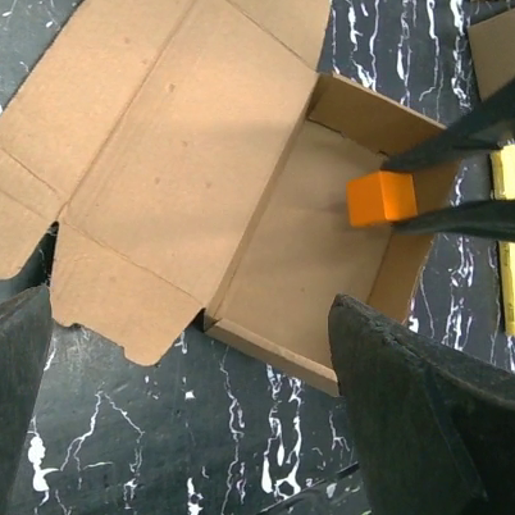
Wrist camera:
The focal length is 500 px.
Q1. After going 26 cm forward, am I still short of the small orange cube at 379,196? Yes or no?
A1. No

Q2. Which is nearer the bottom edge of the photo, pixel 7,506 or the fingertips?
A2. Pixel 7,506

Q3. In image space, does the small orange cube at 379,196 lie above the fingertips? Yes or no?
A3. Yes

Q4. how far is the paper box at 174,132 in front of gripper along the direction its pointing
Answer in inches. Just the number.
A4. 6

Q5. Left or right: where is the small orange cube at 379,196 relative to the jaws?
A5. right

